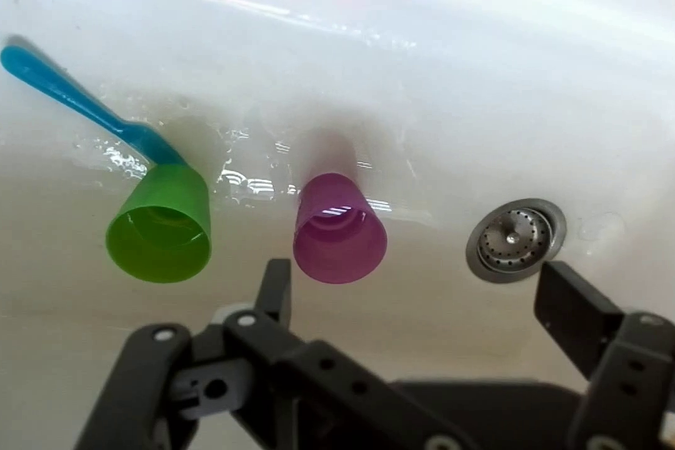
Camera-wise, the purple cup at (x=339, y=232) or the metal drain, which is closer?
the purple cup
How wide is the green cup at (x=159, y=229), for grasping purposes?
around 0.073 m
Depth of the green cup at (x=159, y=229) from the viewer?
around 0.405 m
